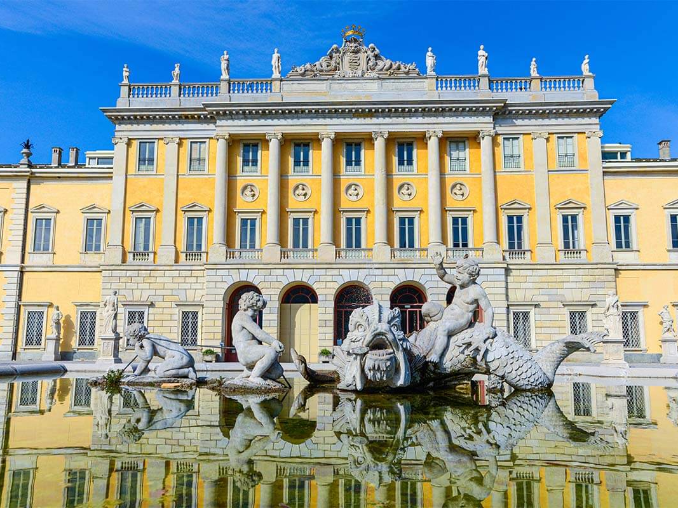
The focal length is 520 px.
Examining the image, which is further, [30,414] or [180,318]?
[180,318]

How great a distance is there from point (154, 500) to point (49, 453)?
1.91 meters

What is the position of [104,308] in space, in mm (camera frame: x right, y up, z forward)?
(-12113, -2839, 26698)

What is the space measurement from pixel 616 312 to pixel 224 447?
78.7 ft

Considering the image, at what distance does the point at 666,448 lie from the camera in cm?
528

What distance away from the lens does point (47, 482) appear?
4.03m

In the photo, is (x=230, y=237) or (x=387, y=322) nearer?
(x=387, y=322)

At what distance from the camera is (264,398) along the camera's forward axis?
883 centimetres

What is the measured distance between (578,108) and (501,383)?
92.5 ft

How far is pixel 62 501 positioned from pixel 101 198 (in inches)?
1371

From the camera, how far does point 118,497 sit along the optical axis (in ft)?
12.3

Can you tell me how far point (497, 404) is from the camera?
809 cm

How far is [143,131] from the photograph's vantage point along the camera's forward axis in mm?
34507

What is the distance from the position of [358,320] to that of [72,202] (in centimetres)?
3238

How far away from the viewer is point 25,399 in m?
8.77

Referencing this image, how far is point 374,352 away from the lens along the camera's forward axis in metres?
8.46

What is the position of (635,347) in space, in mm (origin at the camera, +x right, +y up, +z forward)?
(17844, -5647, 31280)

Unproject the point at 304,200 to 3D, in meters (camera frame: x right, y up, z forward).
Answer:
(-2.29, 3.48, 33.99)

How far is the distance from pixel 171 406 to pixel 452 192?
28356 millimetres

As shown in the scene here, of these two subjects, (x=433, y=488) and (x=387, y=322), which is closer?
(x=433, y=488)

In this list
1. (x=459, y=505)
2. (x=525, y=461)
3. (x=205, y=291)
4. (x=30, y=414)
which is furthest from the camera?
(x=205, y=291)

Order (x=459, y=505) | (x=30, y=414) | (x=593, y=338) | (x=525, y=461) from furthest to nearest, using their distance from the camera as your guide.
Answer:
(x=593, y=338)
(x=30, y=414)
(x=525, y=461)
(x=459, y=505)

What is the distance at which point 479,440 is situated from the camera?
217 inches
